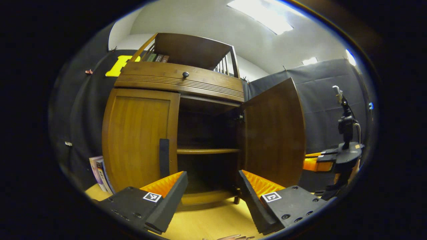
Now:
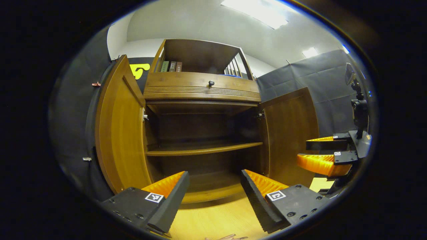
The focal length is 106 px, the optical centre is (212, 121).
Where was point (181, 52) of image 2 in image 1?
[171, 46]
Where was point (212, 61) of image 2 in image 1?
[201, 58]
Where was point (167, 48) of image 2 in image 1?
[157, 41]
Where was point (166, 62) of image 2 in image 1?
[154, 55]
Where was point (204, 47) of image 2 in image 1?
[195, 42]
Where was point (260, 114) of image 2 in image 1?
[241, 116]
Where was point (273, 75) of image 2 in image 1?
[266, 80]
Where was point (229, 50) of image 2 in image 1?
[220, 47]
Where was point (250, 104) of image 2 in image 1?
[231, 103]
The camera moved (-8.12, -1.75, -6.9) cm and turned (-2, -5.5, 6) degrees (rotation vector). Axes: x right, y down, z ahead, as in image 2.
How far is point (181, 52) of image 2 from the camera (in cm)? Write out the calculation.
Match in image 1: (171, 46)
Lens distortion: too large to triangulate
Depth ≈ 66.7 cm
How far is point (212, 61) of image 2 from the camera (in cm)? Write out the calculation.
Match in image 1: (201, 58)
Lens distortion: too large to triangulate
Depth ≈ 83.1 cm
